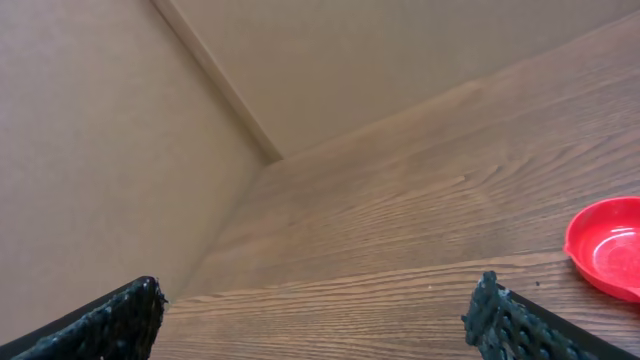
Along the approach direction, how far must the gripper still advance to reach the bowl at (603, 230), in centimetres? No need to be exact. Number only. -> 11
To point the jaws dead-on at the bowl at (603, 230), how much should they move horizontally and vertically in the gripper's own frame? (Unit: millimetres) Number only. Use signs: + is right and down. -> (194, 55)
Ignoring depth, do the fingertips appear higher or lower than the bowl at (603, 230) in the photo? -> lower
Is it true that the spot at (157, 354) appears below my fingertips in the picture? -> yes
